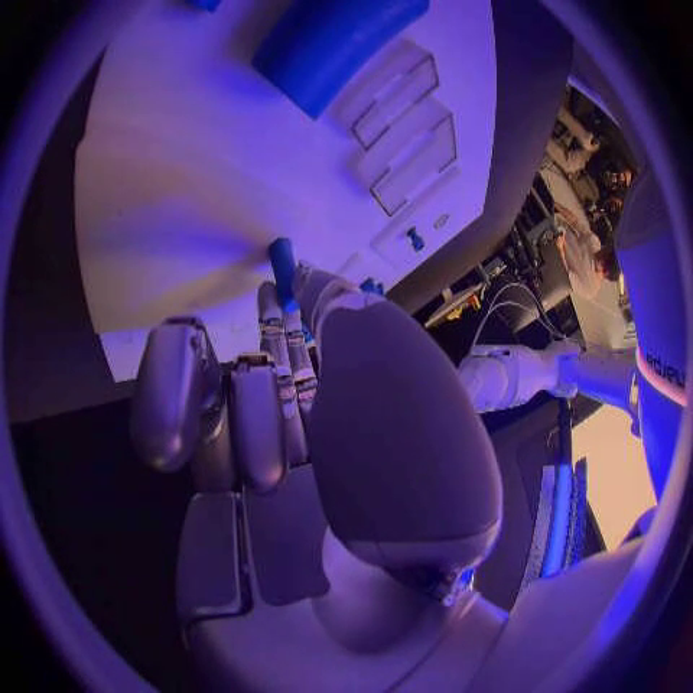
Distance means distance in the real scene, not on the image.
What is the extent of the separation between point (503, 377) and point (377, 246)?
306 millimetres

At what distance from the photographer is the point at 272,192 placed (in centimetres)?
9.8

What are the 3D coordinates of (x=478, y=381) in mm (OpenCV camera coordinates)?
(244, 52, 294)

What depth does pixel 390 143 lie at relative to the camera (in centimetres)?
8.8

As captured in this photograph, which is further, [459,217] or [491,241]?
[491,241]

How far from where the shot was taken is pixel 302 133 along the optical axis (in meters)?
0.077

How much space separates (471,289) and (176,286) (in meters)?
1.666

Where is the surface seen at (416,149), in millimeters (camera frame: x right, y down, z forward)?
(49, -104, 97)

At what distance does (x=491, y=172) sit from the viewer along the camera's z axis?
0.158m

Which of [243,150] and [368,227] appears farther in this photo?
[368,227]

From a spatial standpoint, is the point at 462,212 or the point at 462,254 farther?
the point at 462,254

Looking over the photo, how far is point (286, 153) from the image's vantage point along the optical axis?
82 mm

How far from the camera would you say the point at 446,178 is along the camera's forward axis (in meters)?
0.145

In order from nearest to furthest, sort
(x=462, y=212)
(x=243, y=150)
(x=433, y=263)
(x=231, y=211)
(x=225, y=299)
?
(x=243, y=150)
(x=231, y=211)
(x=225, y=299)
(x=462, y=212)
(x=433, y=263)

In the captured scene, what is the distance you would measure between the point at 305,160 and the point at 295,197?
0.071 feet

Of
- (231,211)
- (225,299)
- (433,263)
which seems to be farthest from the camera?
(433,263)

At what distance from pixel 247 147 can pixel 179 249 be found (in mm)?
64

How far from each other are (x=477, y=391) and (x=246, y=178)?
0.385 m

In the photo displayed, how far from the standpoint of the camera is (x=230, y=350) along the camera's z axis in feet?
0.755

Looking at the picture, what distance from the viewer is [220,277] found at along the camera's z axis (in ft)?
0.420

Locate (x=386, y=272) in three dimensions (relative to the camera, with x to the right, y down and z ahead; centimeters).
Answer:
(6.4, -8.5, 26.7)

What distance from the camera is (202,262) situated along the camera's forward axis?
0.107 m

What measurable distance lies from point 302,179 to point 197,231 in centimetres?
6.9
